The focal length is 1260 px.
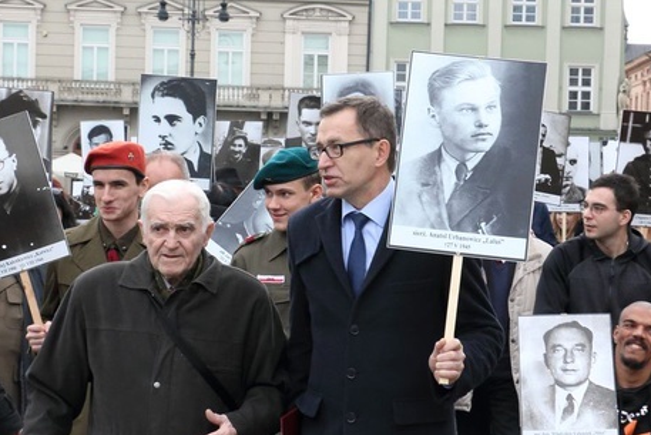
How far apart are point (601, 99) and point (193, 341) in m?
54.2

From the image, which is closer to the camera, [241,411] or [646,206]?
[241,411]

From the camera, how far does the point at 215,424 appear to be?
398 centimetres

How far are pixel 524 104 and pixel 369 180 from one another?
602mm

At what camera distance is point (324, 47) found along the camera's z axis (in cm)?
5468

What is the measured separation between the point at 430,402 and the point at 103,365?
105cm

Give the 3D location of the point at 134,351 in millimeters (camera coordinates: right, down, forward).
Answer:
(-604, 424, 4009)

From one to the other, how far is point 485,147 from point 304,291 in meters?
0.77

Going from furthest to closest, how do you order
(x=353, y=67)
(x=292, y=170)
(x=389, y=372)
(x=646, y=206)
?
1. (x=353, y=67)
2. (x=646, y=206)
3. (x=292, y=170)
4. (x=389, y=372)

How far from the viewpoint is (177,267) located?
405 cm

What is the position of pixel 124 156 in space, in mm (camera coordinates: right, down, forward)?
(-892, -272, 5635)

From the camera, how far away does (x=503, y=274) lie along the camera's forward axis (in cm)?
787

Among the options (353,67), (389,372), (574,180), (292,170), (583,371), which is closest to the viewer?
(389,372)

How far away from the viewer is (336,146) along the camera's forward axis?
159 inches

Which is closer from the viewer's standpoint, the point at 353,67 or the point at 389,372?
the point at 389,372

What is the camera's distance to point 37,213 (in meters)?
5.45

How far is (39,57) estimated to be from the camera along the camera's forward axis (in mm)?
53744

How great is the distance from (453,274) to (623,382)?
211 centimetres

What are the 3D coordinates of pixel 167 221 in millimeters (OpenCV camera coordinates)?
(-508, 14, 4067)

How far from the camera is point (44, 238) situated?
17.8 feet

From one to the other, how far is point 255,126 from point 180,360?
10.7 m

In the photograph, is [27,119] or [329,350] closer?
[329,350]

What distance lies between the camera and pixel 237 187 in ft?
40.1
